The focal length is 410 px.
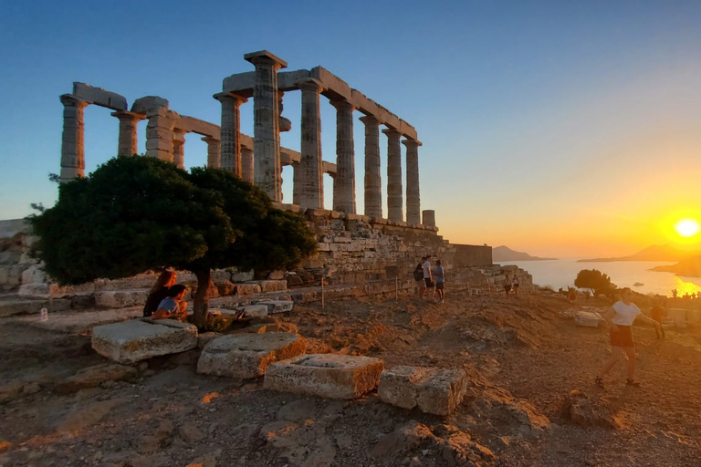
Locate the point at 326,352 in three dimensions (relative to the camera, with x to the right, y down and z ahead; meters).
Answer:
(-0.41, 2.00, 6.90)

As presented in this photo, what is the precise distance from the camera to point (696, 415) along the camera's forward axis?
5.23 meters

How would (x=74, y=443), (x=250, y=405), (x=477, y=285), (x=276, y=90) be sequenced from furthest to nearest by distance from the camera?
(x=477, y=285), (x=276, y=90), (x=250, y=405), (x=74, y=443)

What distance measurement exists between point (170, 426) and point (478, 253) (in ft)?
81.5

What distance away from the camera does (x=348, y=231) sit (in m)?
17.4

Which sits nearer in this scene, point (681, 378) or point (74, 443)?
point (74, 443)

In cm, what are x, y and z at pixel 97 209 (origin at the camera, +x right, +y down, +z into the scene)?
(-363, -35, 588)

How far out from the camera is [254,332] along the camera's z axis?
7.11m

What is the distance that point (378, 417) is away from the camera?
4316mm

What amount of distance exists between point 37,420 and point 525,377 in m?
6.51

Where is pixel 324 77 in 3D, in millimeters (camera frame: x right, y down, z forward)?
(-1111, -6646, 17547)

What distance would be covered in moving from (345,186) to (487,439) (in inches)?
629

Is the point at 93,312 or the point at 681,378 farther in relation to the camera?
the point at 93,312

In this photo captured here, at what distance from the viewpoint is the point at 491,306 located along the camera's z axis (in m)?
13.0

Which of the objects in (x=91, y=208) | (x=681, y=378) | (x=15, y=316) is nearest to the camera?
(x=91, y=208)

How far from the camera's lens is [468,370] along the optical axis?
642cm

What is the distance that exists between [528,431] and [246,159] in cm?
2244

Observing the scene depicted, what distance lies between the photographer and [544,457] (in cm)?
385

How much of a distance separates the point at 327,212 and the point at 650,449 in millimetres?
13192

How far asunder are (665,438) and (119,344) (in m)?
6.63

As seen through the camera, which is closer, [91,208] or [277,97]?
[91,208]

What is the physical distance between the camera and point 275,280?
13625 mm

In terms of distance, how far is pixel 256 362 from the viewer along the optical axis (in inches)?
213
